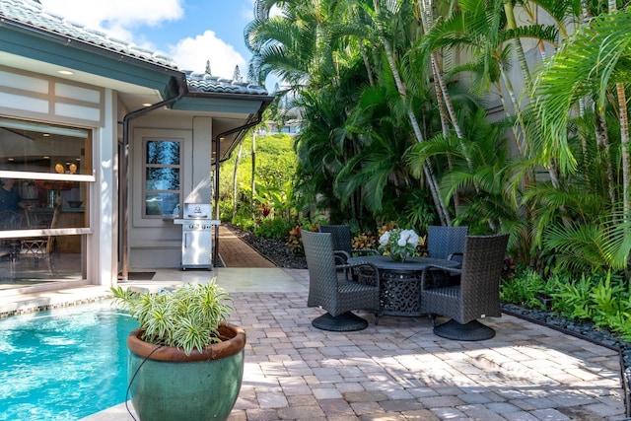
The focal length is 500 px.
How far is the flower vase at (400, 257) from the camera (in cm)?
579.7
